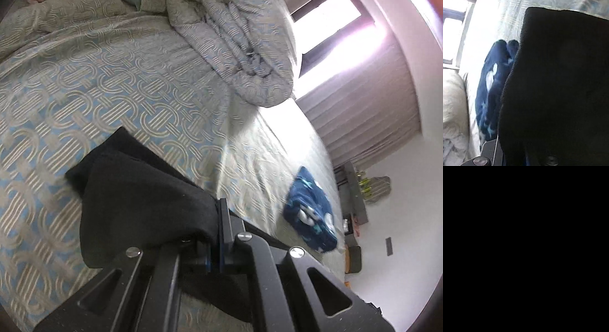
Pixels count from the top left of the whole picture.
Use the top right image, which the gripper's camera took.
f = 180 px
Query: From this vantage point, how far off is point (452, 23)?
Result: About 2.19 m
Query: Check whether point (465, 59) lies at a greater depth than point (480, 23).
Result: Yes
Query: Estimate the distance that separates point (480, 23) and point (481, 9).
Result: About 0.13 m
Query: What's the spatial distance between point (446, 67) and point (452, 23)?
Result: About 0.61 m
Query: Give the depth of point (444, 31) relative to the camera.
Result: About 2.19 m
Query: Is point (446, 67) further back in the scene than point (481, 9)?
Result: Yes
